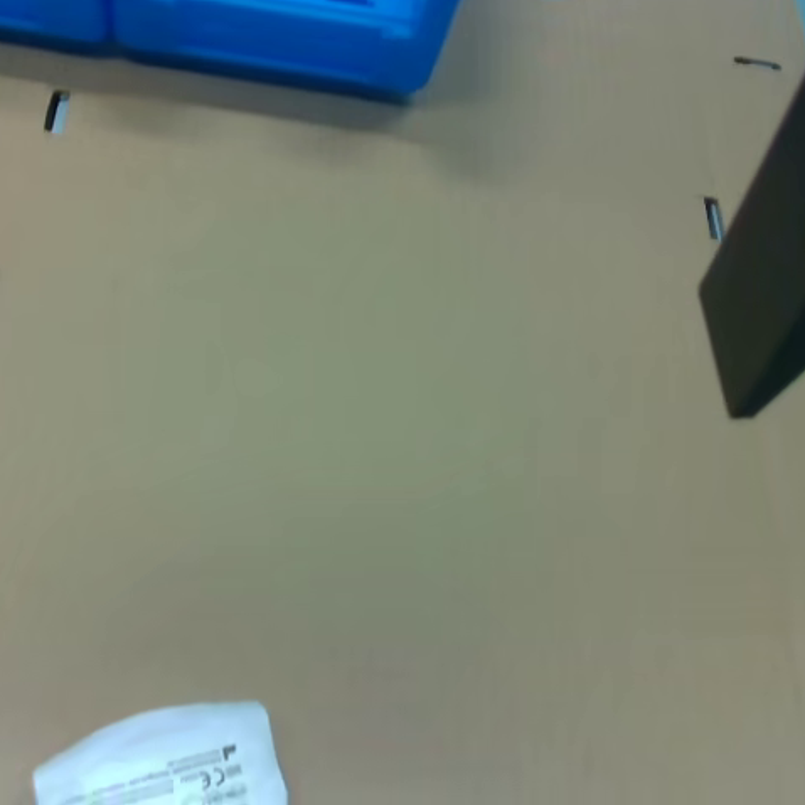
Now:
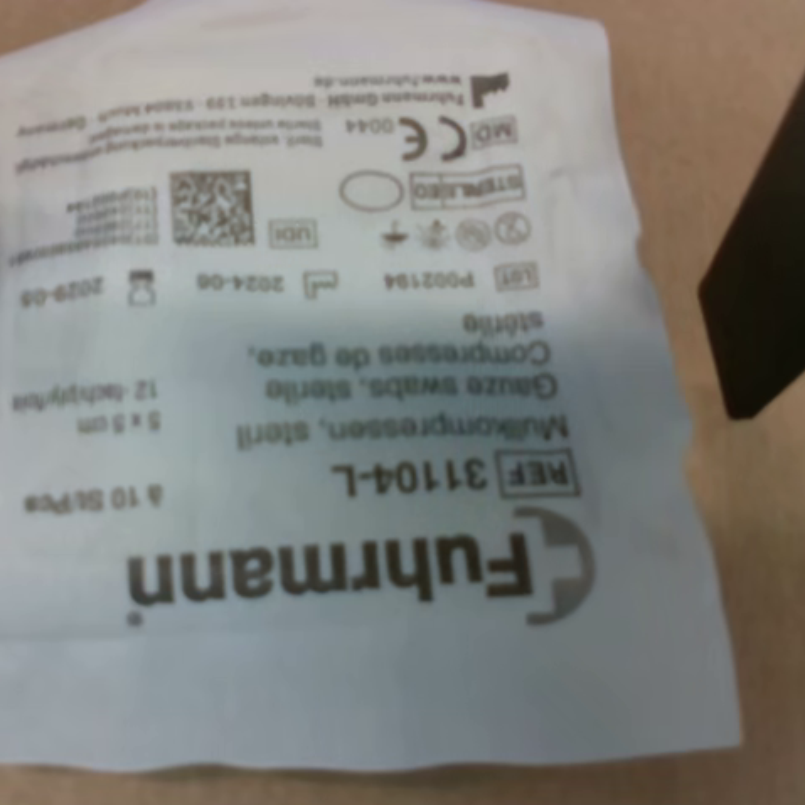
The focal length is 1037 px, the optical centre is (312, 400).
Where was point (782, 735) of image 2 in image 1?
out of view
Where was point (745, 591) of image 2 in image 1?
out of view
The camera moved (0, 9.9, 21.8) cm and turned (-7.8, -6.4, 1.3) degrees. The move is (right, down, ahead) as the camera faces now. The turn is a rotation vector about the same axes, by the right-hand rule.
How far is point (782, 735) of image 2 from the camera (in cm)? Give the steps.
Same point in image 1: out of view, so can't triangulate
Depth ≈ 11.3 cm
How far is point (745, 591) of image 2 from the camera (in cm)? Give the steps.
Same point in image 1: out of view, so can't triangulate
Depth ≈ 11.9 cm
